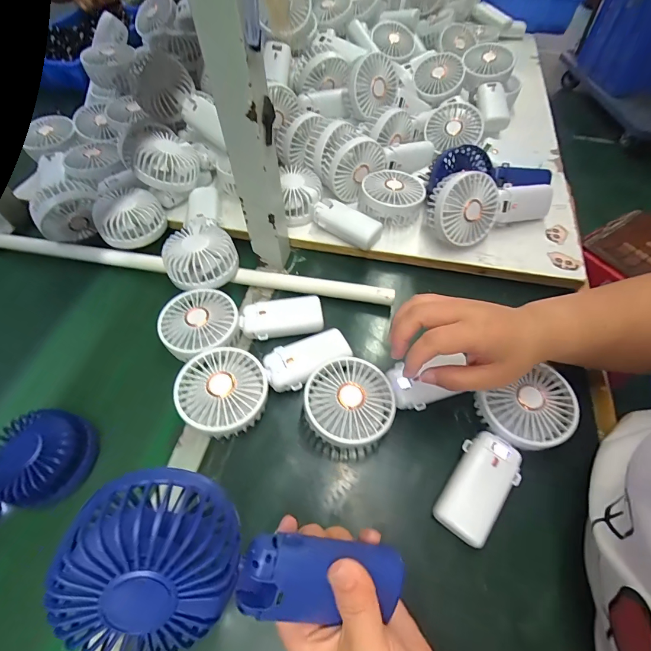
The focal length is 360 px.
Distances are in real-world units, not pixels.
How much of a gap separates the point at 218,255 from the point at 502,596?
0.432 m

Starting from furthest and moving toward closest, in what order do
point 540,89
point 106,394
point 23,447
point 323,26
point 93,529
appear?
point 540,89
point 323,26
point 106,394
point 23,447
point 93,529

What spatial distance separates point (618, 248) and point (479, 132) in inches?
21.67

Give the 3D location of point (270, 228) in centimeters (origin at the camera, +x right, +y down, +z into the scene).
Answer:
(-6.6, -11.6, 42.6)

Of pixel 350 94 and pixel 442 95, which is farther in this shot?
pixel 442 95

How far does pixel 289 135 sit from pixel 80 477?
1.600 ft

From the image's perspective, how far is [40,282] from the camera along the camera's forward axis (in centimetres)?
47.9

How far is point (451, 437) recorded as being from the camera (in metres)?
0.359

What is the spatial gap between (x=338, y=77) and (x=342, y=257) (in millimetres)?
289

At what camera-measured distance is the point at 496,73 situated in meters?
0.607

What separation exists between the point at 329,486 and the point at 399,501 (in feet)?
0.222

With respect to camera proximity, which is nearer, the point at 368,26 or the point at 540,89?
the point at 368,26

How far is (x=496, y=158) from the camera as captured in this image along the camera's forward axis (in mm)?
540

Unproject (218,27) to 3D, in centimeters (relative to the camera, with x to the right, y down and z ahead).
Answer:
(-8.0, -22.1, 26.4)

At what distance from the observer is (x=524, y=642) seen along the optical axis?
0.928ft

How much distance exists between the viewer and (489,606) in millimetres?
295

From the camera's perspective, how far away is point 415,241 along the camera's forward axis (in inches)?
19.13

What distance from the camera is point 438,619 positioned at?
0.958 ft

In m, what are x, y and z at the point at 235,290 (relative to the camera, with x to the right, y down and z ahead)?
(-0.118, -0.046, 0.468)

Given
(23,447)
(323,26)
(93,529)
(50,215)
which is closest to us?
(93,529)

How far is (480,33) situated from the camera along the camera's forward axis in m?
0.743

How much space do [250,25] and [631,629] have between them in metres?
0.462

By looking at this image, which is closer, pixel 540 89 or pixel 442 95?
pixel 442 95
